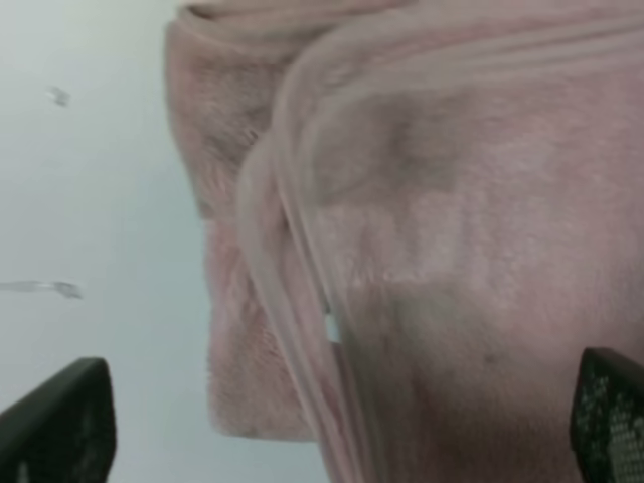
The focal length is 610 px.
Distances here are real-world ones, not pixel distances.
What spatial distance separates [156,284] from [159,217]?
0.027 meters

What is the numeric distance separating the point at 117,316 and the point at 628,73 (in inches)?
8.10

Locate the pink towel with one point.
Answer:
(453, 253)

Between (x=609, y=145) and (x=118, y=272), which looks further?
(x=118, y=272)

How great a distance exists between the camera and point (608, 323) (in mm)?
216

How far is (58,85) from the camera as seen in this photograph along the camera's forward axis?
0.228m

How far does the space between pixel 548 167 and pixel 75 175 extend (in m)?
0.173

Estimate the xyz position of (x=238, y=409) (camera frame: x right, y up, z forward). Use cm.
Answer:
(-3.5, -6.8, 25.4)

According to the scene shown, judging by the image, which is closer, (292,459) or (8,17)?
(8,17)

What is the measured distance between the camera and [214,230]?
239 millimetres

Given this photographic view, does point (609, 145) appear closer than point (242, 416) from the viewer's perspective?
Yes

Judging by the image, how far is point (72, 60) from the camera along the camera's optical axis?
0.226 meters

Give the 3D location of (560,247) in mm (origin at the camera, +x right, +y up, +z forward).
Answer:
(81, -1, 212)

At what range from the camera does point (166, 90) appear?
22.7 cm

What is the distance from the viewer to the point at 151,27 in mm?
224

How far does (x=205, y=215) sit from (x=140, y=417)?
90mm

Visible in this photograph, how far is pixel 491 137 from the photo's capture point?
8.15 inches

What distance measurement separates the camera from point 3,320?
0.812 ft
